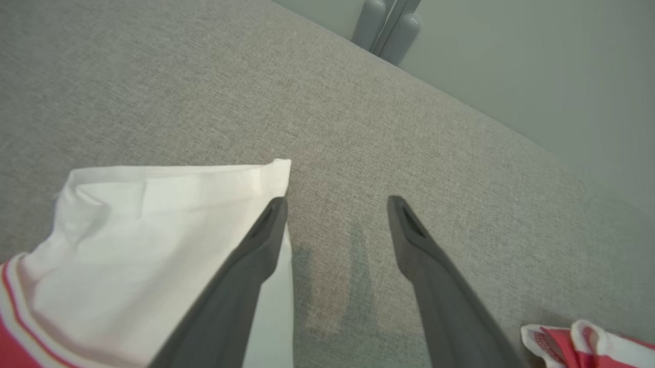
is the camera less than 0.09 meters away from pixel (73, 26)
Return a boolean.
False
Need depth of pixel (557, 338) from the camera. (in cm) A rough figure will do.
Roughly 15 centimeters.
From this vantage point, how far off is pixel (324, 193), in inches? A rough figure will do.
Roughly 6 inches.
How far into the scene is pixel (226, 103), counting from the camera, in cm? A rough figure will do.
Roughly 16 centimeters.
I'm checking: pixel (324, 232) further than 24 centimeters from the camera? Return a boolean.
False
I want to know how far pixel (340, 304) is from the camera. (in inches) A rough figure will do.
Roughly 6 inches.
